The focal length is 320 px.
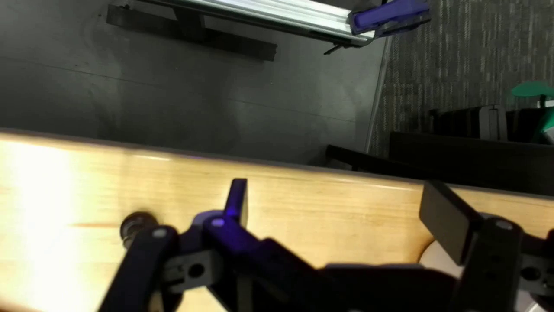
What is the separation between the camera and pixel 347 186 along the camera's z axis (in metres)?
0.307

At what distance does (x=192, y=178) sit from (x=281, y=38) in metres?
1.186

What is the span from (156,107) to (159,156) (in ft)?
3.591

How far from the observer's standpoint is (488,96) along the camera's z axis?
5.229 feet

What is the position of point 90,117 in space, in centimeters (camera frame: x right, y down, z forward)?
(-72.9, -15.2, 123.6)

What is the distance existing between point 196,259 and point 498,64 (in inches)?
75.86

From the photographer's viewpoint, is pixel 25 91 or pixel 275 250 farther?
pixel 25 91

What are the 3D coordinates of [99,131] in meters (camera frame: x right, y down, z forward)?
(-0.700, -0.099, 1.247)

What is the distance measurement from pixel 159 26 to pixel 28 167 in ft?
3.768

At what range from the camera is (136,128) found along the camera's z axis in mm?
1270

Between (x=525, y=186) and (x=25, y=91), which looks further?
(x=25, y=91)

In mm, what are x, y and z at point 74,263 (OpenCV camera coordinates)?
(-171, 90, 267)

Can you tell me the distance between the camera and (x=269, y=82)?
4.429 feet

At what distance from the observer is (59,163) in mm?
255

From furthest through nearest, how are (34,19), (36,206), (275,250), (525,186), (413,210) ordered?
(34,19), (525,186), (413,210), (36,206), (275,250)

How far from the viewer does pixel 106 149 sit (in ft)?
0.861

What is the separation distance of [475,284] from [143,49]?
4.515 ft

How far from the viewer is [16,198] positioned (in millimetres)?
252

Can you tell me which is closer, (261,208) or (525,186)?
(261,208)

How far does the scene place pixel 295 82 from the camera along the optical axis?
1371mm

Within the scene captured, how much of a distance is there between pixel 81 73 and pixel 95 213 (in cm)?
118.2

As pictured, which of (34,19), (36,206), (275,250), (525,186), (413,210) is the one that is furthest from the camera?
(34,19)

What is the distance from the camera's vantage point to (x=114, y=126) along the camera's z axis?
125.5cm
